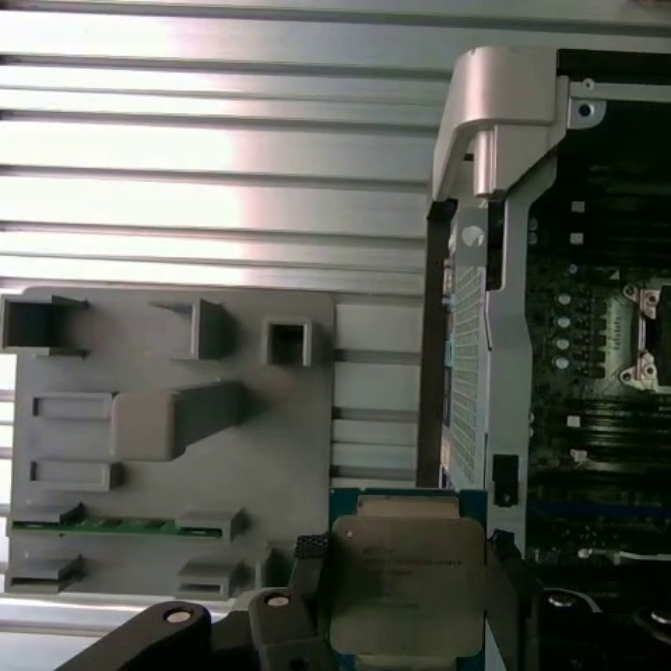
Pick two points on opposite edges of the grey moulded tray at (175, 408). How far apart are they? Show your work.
Actual size ≈ 21.6 cm
Opposite edges: (14, 441), (329, 446)
Size in pixels = √((329 - 14)² + (446 - 441)²) = 315 px
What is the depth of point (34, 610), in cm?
37.9
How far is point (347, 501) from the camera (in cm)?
16.1
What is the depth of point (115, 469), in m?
0.369
